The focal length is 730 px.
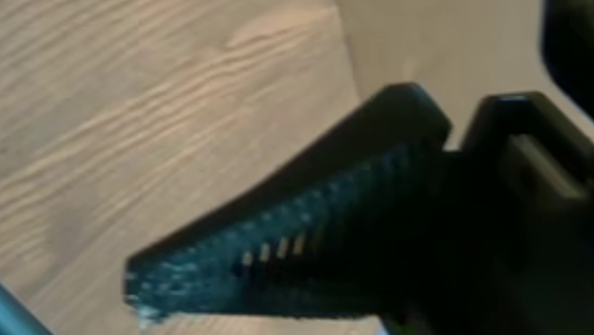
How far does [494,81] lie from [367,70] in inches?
5.65

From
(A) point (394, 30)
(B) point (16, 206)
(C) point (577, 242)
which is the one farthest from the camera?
(A) point (394, 30)

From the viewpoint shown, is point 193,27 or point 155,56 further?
point 193,27

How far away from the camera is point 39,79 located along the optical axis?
478mm

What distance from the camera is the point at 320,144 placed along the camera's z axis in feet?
0.553

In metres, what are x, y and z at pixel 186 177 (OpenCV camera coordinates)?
(-0.095, 0.008, 0.618)

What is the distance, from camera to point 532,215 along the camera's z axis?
16.4cm

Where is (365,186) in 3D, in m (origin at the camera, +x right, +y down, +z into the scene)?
(0.014, 0.004, 0.168)

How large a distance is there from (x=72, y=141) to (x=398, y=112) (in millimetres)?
376

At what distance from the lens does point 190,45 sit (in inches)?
25.18

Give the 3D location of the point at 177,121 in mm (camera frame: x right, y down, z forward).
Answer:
(-102, -39, 614)

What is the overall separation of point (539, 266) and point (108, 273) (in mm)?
412

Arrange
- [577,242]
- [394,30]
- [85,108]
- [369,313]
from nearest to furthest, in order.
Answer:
[577,242]
[369,313]
[85,108]
[394,30]

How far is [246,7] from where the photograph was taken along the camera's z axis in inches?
28.54

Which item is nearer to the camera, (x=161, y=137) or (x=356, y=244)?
(x=356, y=244)

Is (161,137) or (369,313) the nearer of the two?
(369,313)

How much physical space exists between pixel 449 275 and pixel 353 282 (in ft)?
0.076

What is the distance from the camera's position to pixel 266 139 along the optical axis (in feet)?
2.429

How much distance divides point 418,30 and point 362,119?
0.736 meters

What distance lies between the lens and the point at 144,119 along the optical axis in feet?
1.886

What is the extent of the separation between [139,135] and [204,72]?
4.41 inches

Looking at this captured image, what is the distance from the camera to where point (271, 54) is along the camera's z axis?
2.500 feet

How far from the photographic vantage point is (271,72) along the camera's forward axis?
2.491ft
